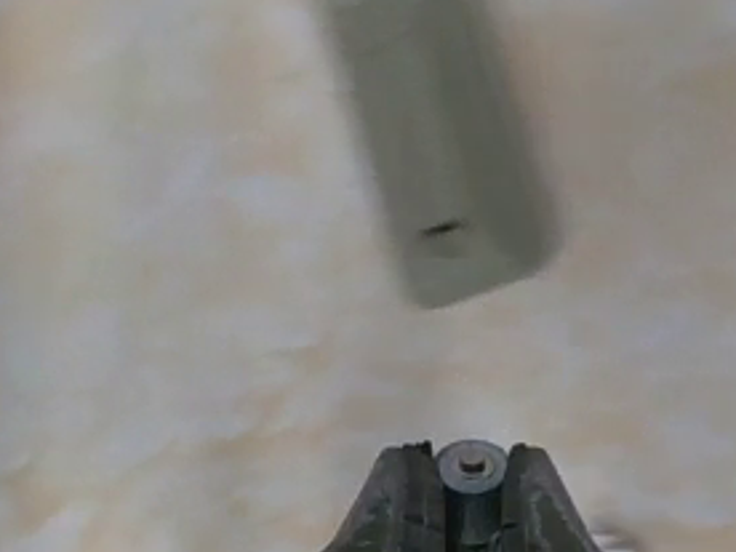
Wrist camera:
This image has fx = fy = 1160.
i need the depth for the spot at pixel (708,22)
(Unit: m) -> ~0.315 metres.
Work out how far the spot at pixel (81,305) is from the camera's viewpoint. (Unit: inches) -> ~17.6 inches.
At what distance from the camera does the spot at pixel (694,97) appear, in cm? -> ~31.8 centimetres.
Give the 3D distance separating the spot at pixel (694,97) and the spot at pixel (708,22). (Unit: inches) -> ~0.8 inches.
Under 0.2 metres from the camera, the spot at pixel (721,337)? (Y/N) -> N.
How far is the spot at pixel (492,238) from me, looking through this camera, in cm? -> ~33.0 centimetres.
